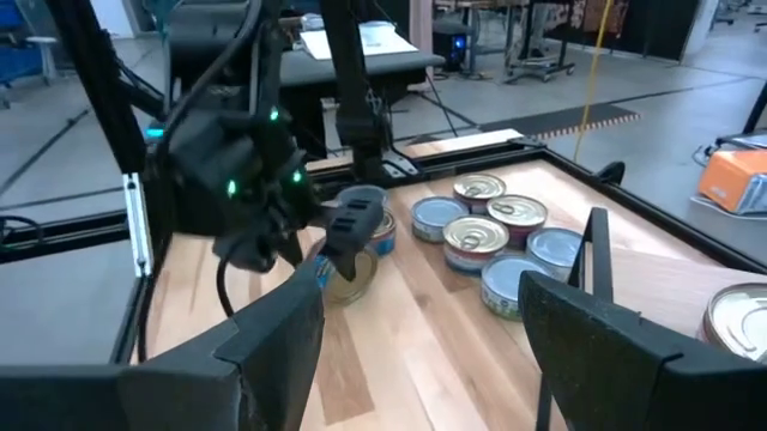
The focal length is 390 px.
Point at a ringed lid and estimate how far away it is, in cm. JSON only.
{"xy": [477, 186], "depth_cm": 62.5}
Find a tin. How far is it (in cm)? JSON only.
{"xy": [435, 211], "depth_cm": 59.0}
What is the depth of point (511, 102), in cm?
405.0
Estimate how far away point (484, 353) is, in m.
0.405
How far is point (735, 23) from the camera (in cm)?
539.3
